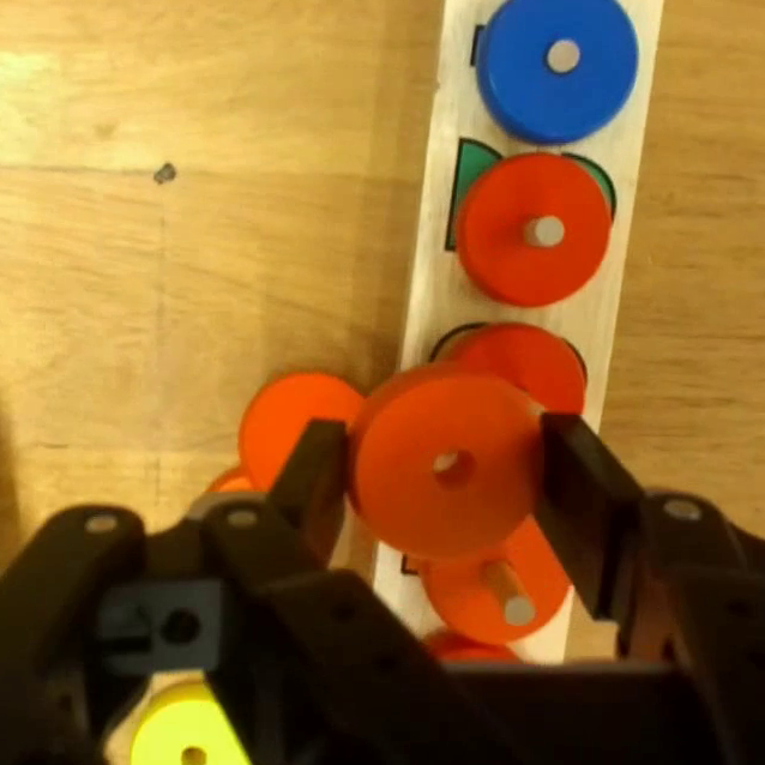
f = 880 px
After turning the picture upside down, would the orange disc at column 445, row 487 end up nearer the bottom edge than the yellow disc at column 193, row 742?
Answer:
yes
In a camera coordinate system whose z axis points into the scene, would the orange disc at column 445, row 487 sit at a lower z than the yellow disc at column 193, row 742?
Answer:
yes
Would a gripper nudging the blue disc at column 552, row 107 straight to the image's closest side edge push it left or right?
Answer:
right
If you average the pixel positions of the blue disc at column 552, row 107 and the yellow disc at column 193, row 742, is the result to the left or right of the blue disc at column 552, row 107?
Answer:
left
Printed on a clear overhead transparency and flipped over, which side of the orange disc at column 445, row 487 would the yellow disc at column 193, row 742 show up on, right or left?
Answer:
right
